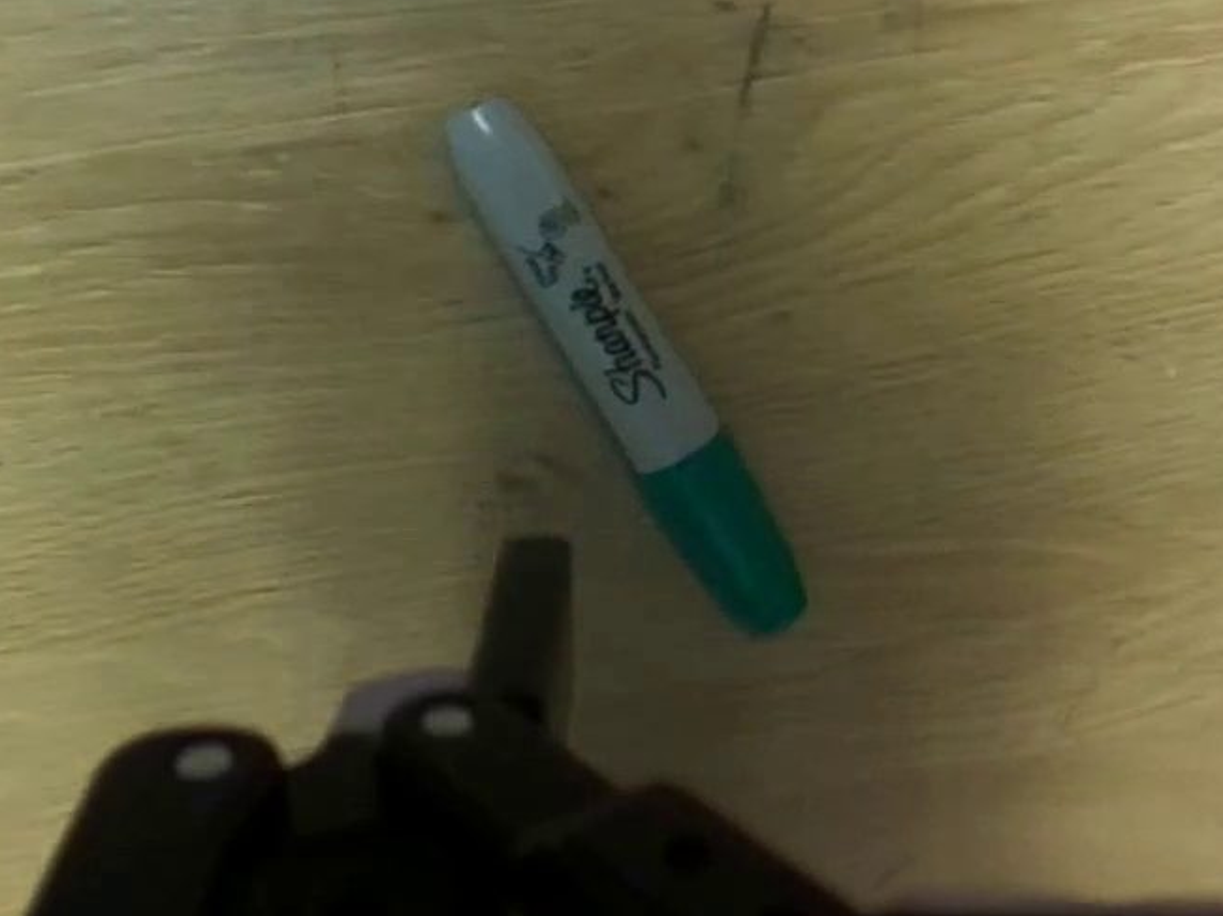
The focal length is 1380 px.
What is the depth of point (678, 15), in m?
0.29
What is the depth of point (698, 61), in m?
0.29
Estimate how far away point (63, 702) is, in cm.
31.3
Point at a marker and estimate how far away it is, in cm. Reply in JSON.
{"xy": [697, 488], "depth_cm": 31.4}
